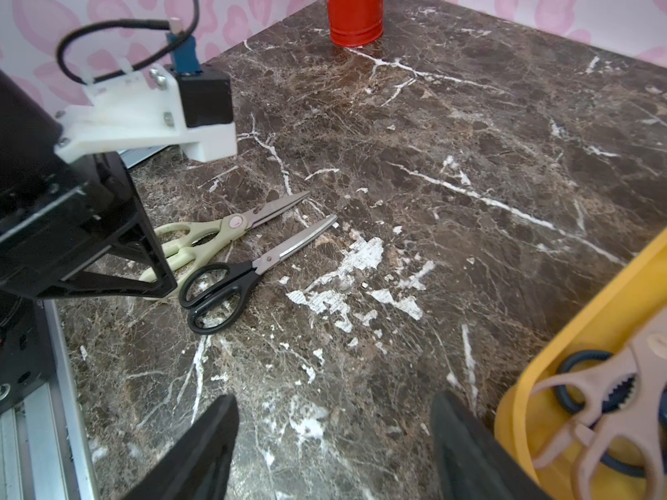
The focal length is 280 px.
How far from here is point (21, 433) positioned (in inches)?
9.08

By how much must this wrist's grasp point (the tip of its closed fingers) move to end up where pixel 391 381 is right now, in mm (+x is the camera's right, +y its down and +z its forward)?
(45, 43, 121)

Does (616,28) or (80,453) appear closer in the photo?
(80,453)

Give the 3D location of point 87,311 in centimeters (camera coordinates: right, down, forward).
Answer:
(-25.0, 5.9, 27.9)

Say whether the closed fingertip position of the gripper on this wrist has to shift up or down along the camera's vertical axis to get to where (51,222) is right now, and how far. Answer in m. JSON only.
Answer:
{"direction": "up", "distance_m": 0.062}

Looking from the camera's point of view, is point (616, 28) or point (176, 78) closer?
point (176, 78)

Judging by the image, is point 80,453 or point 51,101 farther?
point 51,101

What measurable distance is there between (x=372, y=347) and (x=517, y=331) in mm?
115

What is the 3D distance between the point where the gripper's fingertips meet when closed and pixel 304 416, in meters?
0.135

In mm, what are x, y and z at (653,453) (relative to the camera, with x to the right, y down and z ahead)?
(178, 106, 159)

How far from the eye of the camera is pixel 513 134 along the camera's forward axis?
32.4cm

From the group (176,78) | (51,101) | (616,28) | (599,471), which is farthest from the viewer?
(51,101)

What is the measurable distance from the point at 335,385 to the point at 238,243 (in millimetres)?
166

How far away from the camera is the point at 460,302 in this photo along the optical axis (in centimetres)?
23.9

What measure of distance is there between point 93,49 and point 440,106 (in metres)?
0.537

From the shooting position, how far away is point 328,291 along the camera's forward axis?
10.15 inches

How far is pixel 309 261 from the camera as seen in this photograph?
0.905 feet

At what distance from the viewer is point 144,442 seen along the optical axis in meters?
0.216

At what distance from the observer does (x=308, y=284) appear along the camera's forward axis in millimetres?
264

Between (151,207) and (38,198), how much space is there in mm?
237

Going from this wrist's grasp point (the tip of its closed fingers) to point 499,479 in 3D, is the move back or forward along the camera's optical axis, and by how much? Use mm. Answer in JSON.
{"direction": "back", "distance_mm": 30}

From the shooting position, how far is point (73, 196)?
0.119 meters

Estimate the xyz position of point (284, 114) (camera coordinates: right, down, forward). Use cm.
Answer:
(-7.0, -17.8, 39.6)

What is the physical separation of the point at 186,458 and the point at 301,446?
0.502ft

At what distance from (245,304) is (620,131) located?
16.86 inches

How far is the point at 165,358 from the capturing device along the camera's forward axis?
246 mm

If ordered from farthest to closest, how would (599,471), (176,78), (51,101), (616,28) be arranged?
(51,101) → (616,28) → (599,471) → (176,78)
